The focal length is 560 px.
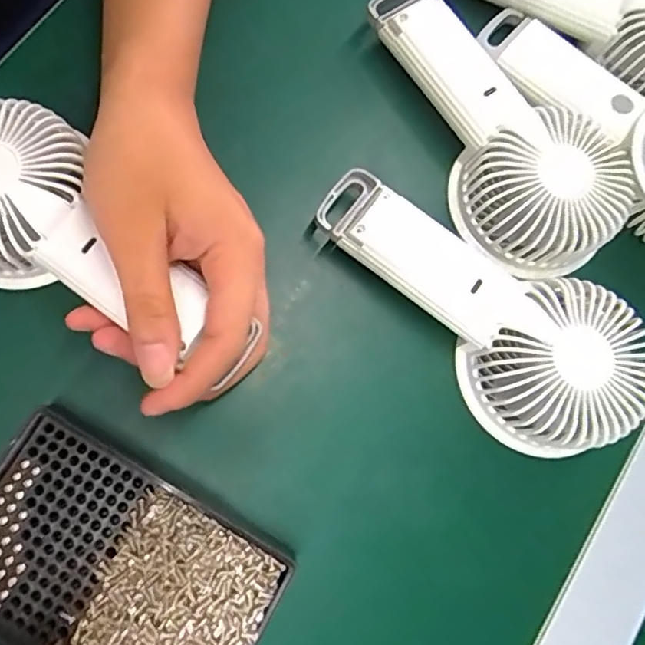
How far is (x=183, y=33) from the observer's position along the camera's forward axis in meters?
0.25

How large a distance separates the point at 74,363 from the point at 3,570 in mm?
96

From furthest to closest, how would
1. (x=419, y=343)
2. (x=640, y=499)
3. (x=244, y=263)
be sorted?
(x=640, y=499) → (x=419, y=343) → (x=244, y=263)

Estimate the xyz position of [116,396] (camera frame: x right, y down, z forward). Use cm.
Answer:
(-10.6, 3.7, 28.3)

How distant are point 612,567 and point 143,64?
0.41 metres

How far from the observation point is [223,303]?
0.23m

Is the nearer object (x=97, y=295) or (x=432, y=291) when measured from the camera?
(x=97, y=295)

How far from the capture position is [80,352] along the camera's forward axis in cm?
28.0

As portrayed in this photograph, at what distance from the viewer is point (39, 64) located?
31.7cm

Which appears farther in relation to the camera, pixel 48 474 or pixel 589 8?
pixel 589 8

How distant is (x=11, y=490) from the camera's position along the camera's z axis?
24.9 cm

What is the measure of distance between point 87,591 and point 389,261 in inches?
8.00

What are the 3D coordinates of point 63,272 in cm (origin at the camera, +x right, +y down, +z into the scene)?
(-11.8, -2.3, 24.6)

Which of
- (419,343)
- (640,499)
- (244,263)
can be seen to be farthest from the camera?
(640,499)

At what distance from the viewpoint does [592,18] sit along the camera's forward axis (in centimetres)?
32.5

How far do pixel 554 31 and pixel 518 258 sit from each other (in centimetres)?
13.2

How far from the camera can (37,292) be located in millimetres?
272

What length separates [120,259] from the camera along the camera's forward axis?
22.3 centimetres

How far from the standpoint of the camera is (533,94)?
0.31 m

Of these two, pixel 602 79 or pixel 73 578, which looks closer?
pixel 73 578

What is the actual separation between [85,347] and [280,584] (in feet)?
0.48

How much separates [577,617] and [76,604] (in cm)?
33.2

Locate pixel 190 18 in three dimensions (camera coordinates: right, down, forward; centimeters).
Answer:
(-6.3, -14.5, 25.5)
